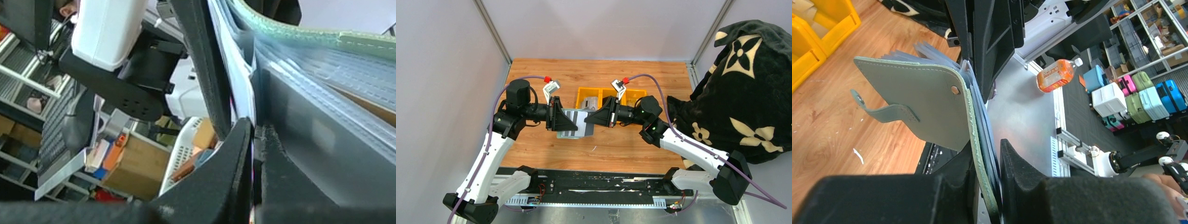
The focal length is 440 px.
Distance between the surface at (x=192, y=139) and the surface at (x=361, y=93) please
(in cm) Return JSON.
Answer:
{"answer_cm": 103.9}
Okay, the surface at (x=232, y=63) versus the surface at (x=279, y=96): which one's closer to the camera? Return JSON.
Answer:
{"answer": "surface at (x=279, y=96)"}
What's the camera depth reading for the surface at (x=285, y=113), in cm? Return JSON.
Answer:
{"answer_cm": 13.1}
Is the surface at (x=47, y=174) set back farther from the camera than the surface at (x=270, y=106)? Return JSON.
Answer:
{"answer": true}
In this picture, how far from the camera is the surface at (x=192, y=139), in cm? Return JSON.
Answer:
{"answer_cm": 114.9}
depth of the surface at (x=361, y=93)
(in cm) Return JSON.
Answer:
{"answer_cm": 11.4}
